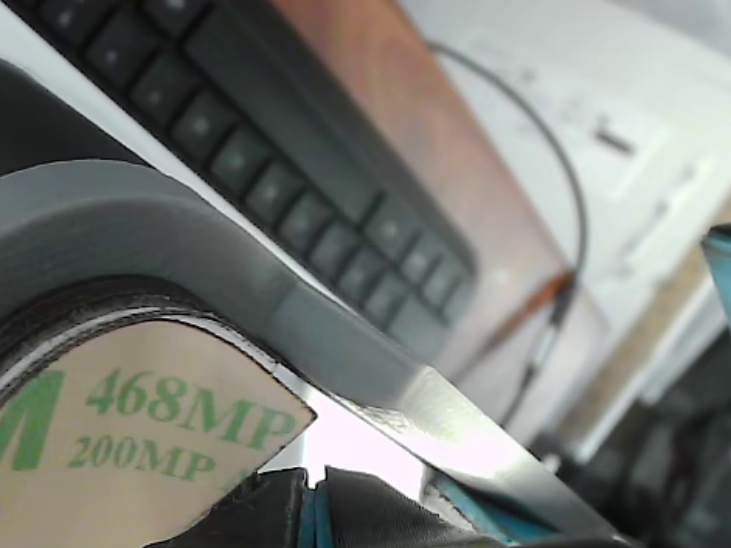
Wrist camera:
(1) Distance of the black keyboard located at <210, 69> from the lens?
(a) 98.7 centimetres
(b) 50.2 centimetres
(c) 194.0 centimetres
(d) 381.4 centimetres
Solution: b
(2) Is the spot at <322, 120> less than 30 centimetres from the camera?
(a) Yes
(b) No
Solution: b
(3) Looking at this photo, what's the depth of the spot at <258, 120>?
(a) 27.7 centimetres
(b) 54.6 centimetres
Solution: b
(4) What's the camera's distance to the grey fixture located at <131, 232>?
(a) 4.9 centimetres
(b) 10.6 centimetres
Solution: b
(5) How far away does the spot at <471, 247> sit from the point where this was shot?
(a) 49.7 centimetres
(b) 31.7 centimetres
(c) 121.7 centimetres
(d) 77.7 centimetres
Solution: d
